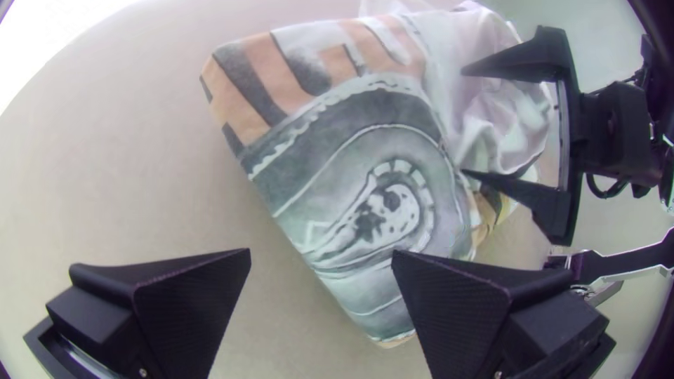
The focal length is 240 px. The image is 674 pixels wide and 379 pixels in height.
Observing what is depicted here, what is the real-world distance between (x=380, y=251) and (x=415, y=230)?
2.6cm

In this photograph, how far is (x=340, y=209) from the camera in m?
0.12

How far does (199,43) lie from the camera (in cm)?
15.7

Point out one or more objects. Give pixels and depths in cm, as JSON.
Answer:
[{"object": "t-shirt", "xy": [352, 182], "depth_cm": 11.7}]

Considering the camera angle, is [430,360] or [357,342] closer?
[430,360]

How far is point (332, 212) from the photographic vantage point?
11.5cm

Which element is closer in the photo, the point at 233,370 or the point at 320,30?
the point at 320,30

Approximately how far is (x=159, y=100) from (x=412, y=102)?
17.6 cm

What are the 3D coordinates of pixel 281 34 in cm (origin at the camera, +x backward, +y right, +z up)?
(-10.1, -1.9, 8.0)

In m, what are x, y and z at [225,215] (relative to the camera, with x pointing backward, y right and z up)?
(-0.151, -0.063, -0.014)

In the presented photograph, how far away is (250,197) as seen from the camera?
15.9cm

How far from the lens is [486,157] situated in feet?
0.52

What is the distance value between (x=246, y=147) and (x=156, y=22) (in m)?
0.19

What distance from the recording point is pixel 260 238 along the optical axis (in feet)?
0.52

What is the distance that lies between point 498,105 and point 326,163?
0.17 metres

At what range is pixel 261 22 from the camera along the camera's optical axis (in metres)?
0.18

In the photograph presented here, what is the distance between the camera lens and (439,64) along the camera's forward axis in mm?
138

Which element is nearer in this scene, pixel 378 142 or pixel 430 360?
pixel 430 360
